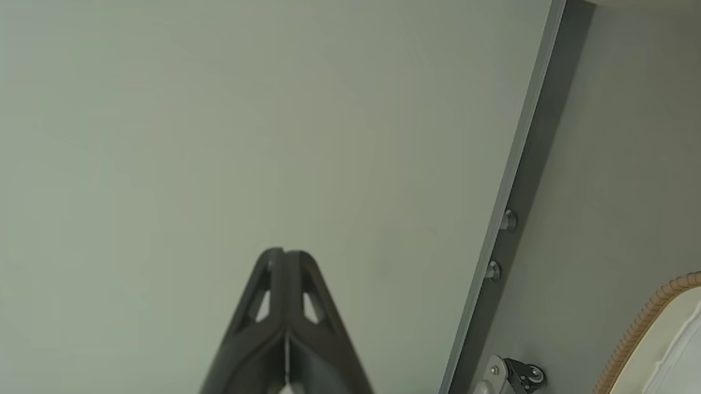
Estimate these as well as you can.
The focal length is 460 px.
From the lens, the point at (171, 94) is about 57.0 centimetres away.
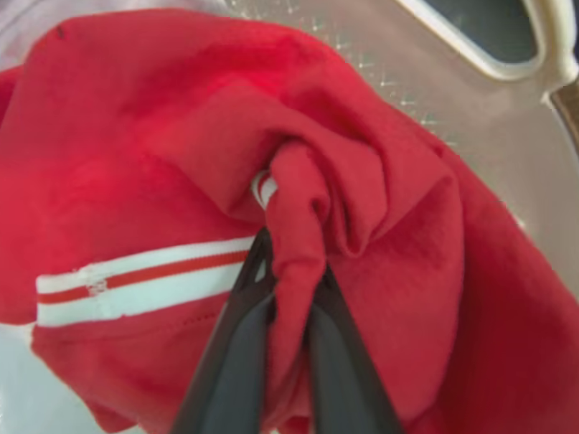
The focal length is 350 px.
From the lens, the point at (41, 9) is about 11.2 centimetres away.
